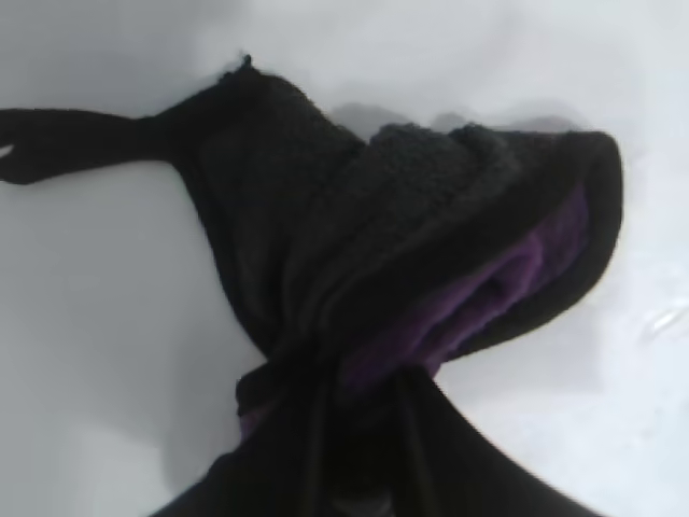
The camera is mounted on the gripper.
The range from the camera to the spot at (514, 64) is 12.3 cm.
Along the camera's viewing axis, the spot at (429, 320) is 10.8 cm out.
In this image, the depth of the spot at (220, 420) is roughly 13.6 cm.
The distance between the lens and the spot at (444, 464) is 7.5 cm.
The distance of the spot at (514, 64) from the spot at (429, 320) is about 6.0 cm.
